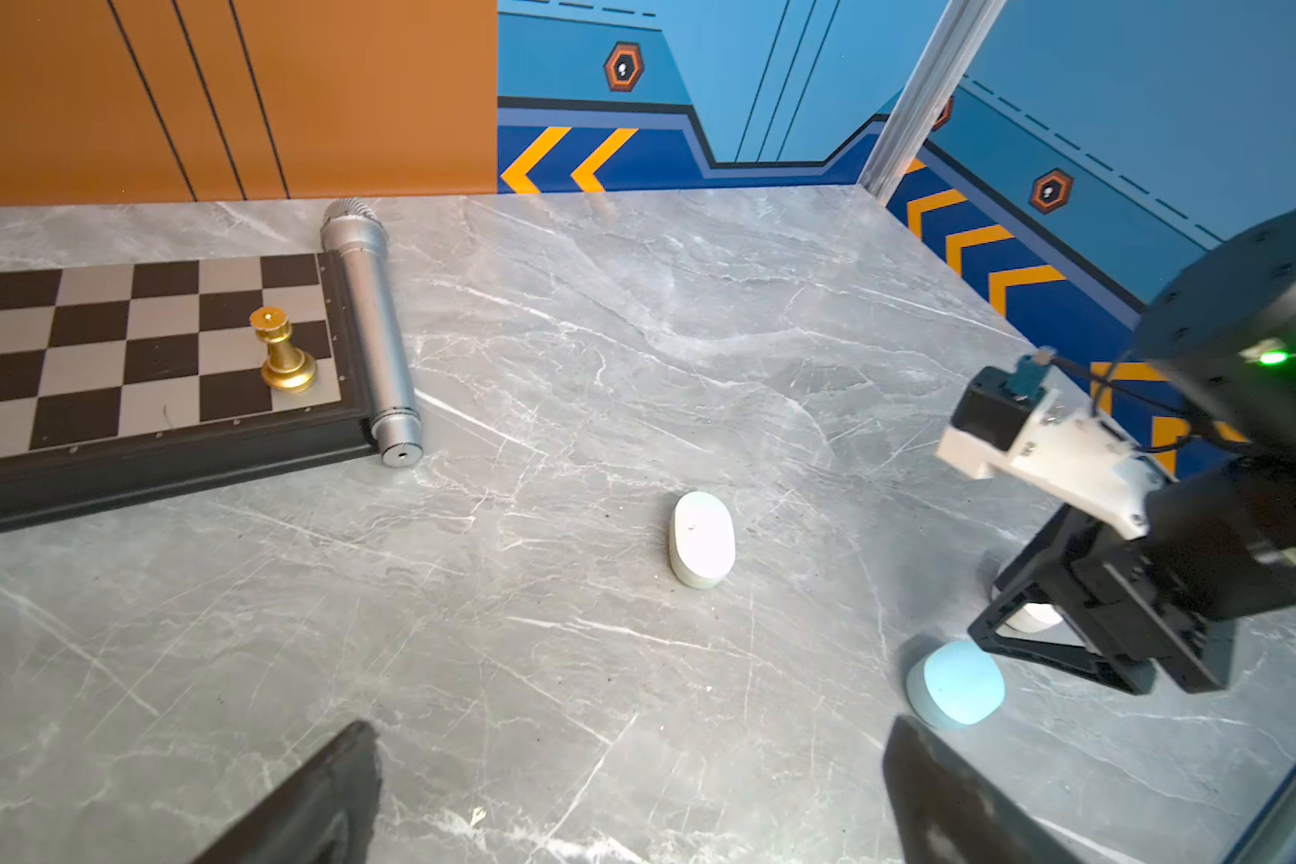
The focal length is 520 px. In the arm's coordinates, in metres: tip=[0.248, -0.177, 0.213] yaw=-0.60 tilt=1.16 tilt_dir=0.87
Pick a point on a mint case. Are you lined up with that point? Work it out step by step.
Mint case: pixel (701, 540)
Where the gripper would land if it went straight down: (532, 845)
Gap right in the image ≈ 0.088 m
Gap up in the image ≈ 0.148 m
Image right, in the arm's axes = (cos(yaw), sin(yaw)) = (cos(-0.60), sin(-0.60)) = (0.825, -0.565)
Image up, in the arm's axes = (-sin(yaw), cos(yaw)) = (0.565, 0.825)
Move = gap right · image right + gap up · image up = 0.088 · (0.825, -0.565) + 0.148 · (0.565, 0.825) = (0.156, 0.072) m
New position = tip + move = (0.248, -0.177) + (0.156, 0.072) = (0.404, -0.105) m
Length of the move = √(0.156² + 0.072²) = 0.172 m
Lined up (within 0.02 m)? 0.172 ≥ 0.02, so no
